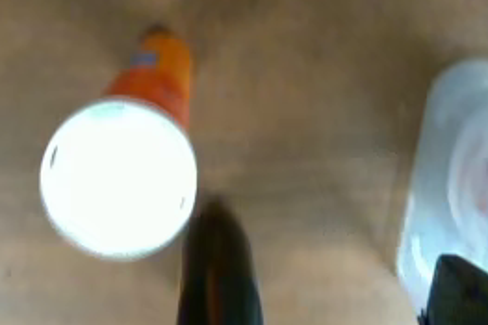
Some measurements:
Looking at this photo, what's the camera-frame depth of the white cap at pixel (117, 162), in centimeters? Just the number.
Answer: 13.1
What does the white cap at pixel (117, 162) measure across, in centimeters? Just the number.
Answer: 3.4
